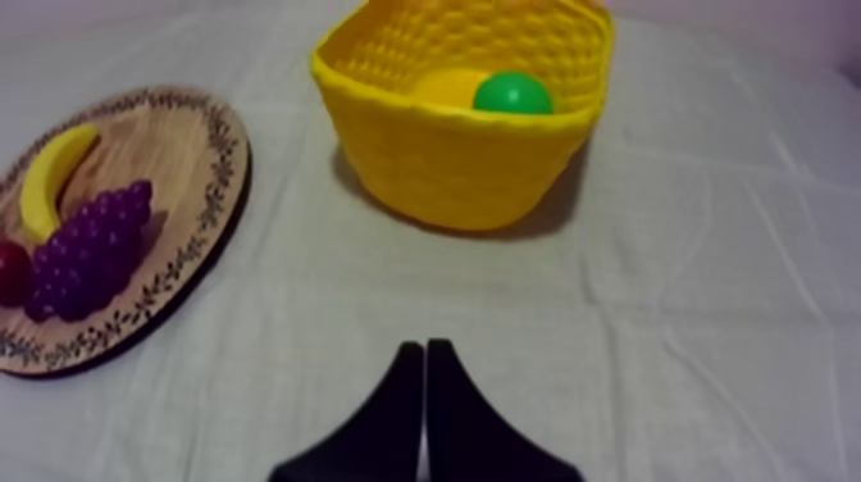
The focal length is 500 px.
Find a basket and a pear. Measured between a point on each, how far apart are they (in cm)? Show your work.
Basket: pixel (461, 173), depth ≈ 28.4 cm
Pear: pixel (513, 94), depth ≈ 35.4 cm
Difference in the image plane ≈ 8.1 cm
Depth difference = 35.4 - 28.4 = 7.0 cm
Total distance = sqrt(difference in the image plane^2 + depth difference^2) = sqrt(8.1^2 + 7.0^2) = 10.7 cm
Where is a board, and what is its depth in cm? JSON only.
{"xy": [192, 167], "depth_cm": 35.6}
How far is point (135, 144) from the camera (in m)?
0.38
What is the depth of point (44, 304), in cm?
25.5
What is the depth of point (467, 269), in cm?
31.9
